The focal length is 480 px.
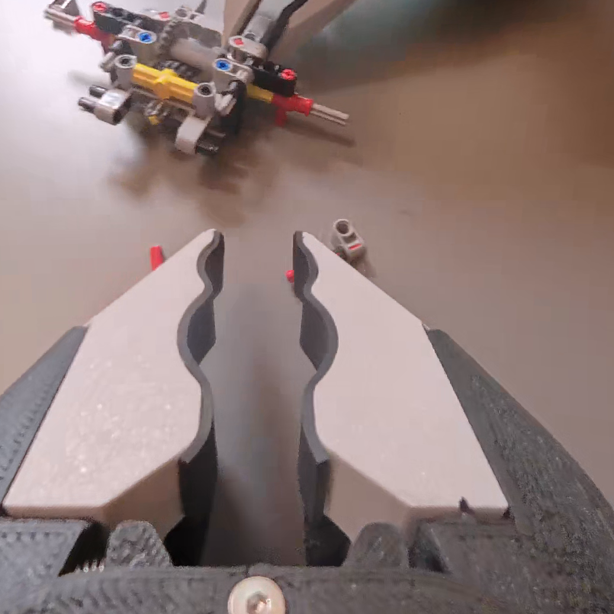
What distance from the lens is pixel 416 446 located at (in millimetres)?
76

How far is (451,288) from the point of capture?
183mm

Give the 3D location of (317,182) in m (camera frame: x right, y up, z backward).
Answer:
(0.003, 0.051, -0.193)

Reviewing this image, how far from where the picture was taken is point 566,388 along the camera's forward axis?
0.17m

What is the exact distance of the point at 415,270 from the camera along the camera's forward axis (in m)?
0.18

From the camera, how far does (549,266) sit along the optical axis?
19.3 cm

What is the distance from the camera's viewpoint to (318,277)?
0.362 feet

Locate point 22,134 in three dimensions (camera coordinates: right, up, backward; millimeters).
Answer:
(-117, 71, -182)

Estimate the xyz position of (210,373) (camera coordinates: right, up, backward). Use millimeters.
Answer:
(-33, -22, -158)

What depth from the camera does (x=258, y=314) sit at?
0.17m

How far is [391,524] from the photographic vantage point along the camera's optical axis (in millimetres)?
67

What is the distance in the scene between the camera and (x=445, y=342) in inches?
3.78
